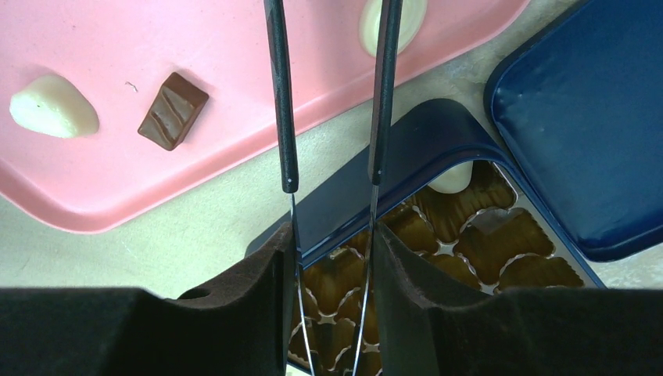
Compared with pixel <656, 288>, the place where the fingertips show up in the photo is higher.
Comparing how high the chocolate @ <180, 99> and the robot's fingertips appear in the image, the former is higher.
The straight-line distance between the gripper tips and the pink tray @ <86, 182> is 0.165 m.
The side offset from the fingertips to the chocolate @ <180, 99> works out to 0.074 m to the left.
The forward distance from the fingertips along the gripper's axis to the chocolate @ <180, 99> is 0.056 m.
